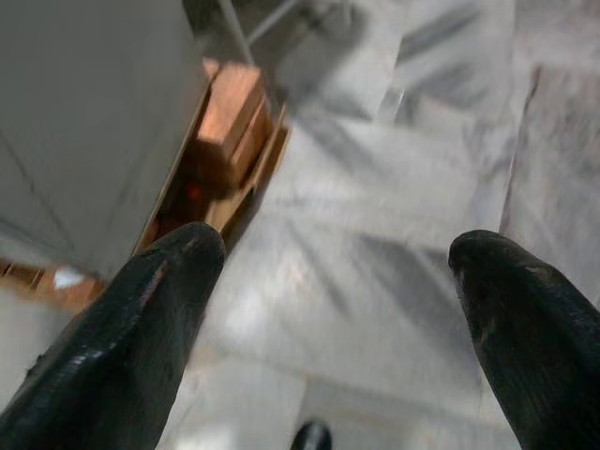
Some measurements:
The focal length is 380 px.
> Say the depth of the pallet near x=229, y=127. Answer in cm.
73.0
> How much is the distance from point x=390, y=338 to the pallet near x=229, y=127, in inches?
20.2
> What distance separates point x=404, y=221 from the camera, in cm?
84.7
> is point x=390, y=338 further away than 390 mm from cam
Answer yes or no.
yes
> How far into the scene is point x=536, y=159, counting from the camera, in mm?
900
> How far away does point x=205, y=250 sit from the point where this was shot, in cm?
9.5
